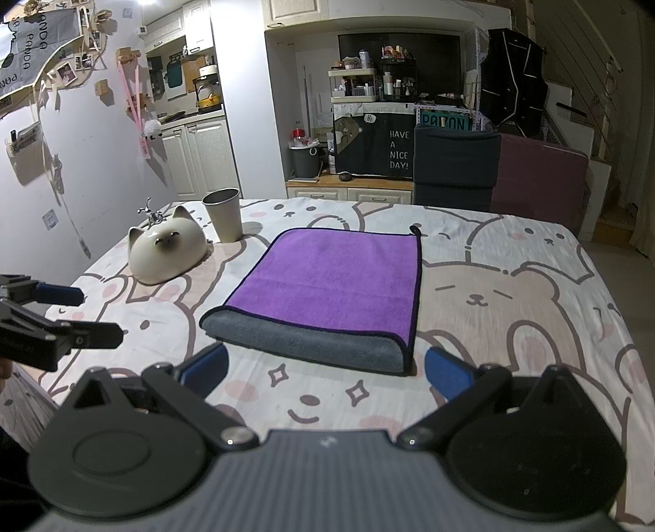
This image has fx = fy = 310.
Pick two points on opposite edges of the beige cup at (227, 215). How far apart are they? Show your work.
Physical size ≈ 6.5 cm
Opposite edges: (209, 217), (240, 214)
Size in the image = √((240 − 209)² + (217 − 214)²) = 31 px
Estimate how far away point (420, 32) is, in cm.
166.5
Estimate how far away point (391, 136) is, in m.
1.986
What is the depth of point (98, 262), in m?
0.647
